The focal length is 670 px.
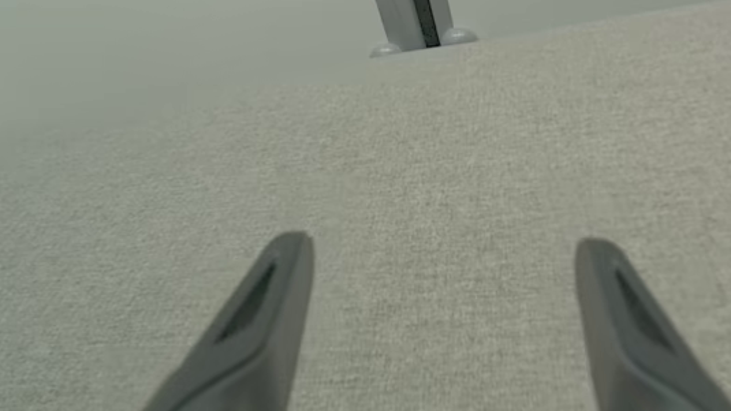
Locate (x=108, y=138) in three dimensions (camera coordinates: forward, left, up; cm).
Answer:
(41.1, 14.7, 3.9)

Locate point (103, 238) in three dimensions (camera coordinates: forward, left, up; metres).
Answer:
(0.306, 0.112, -0.014)

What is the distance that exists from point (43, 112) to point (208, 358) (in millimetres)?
827

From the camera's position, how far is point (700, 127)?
0.242 m

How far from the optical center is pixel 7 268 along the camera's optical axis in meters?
0.312

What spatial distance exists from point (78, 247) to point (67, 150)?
0.128 meters

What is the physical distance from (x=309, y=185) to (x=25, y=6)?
592 millimetres

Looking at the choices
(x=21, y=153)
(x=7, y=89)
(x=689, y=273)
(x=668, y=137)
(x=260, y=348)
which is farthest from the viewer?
(x=7, y=89)

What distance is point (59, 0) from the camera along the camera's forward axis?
73.4 cm

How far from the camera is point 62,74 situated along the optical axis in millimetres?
789

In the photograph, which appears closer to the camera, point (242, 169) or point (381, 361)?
point (381, 361)

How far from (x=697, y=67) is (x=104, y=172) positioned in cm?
29.4

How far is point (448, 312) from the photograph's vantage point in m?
0.207

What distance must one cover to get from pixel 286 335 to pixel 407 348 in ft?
0.374

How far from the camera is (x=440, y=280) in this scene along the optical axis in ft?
0.717

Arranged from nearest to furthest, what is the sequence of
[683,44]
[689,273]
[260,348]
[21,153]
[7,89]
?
[260,348], [689,273], [683,44], [21,153], [7,89]

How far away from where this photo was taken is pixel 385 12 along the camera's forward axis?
0.689 metres

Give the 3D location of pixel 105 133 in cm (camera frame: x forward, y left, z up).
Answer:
(42.2, 15.2, 4.3)

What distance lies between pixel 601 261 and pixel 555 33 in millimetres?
305

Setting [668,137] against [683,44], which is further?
[683,44]

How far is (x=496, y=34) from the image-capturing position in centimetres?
67.8

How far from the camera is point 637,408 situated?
0.075 m

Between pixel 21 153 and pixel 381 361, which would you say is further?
pixel 21 153
